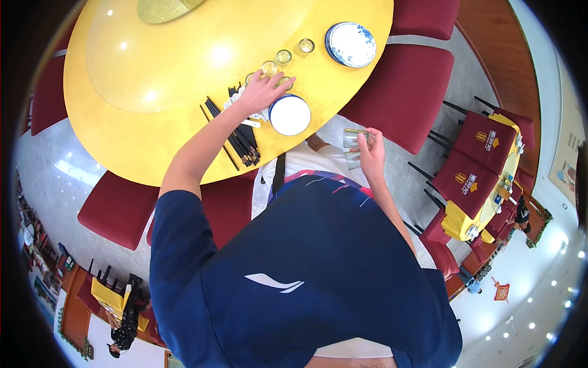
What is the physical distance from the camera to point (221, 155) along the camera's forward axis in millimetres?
593

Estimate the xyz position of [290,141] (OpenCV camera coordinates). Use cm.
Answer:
(-4.5, -15.9, 62.4)

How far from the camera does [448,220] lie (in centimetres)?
159.2

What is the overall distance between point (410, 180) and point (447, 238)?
1223mm

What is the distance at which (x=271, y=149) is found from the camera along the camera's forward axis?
62.9cm

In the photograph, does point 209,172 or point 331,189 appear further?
point 209,172

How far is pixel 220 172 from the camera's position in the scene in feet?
2.08

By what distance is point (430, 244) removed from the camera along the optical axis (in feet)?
5.96

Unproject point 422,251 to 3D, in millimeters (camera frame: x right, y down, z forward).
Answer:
(2347, 1264, 3048)

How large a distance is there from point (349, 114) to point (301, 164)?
1.229 feet

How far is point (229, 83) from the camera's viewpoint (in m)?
0.49

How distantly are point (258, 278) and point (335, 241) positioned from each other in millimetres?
113

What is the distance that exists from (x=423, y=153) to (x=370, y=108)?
1513mm

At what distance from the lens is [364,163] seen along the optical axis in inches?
17.33

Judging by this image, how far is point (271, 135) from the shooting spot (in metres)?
0.61

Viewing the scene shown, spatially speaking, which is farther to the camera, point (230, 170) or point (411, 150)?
point (230, 170)

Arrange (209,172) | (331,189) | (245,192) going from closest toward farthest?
(331,189) → (209,172) → (245,192)

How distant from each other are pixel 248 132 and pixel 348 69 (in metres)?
0.39

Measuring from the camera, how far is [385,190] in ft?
1.44

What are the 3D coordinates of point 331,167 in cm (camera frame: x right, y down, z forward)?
(8.3, -6.2, 55.7)

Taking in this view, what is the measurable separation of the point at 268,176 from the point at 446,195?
61.08 inches

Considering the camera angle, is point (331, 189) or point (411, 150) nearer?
point (331, 189)

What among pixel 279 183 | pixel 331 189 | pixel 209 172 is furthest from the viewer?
pixel 209 172
